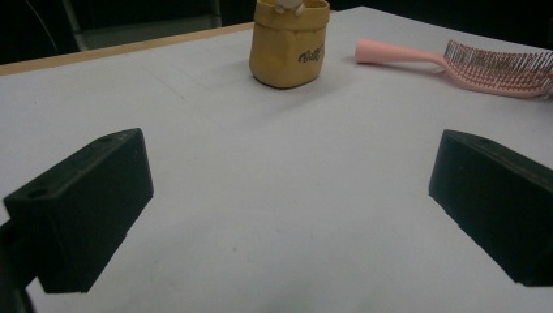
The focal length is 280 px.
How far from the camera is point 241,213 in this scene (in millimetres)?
171

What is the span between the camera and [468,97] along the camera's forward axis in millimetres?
312

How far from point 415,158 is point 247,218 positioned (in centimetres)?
14.1

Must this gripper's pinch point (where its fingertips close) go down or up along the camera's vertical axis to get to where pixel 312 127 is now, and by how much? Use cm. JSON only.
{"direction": "up", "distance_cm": 2.2}

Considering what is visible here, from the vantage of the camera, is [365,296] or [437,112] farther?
[437,112]

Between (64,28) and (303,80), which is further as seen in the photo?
(64,28)

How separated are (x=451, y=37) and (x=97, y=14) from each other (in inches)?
62.82

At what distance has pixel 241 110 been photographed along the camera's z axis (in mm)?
266

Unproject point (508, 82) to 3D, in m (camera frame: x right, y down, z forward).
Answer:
(0.263, -0.085, 0.320)

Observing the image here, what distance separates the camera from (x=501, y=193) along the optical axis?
0.209 feet

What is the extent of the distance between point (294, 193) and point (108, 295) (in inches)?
4.42

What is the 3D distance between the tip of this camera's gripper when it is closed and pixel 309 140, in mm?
128

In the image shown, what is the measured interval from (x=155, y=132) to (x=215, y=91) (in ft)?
0.28

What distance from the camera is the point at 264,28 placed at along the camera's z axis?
0.28 m

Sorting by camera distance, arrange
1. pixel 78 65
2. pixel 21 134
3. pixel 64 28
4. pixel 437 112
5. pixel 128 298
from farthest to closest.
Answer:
1. pixel 64 28
2. pixel 78 65
3. pixel 437 112
4. pixel 21 134
5. pixel 128 298

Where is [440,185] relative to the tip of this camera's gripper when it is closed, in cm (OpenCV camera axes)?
(4.3, 1.3, -2.6)

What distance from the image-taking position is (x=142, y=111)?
256 mm

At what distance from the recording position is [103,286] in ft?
0.43

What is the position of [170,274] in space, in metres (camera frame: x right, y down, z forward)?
(-0.053, 0.058, 0.139)

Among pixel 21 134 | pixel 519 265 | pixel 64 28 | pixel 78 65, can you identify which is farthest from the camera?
pixel 64 28

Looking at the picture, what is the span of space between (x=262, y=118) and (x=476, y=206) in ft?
0.66

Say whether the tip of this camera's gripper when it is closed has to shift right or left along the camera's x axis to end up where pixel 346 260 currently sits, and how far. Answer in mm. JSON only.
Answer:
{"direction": "right", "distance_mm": 32}

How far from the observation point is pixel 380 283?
140 mm

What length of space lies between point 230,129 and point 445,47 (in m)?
0.40

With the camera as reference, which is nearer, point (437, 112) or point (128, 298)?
point (128, 298)

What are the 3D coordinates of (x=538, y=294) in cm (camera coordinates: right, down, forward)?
(13.0, 6.8, 14.0)

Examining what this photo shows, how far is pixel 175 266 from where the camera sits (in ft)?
0.47
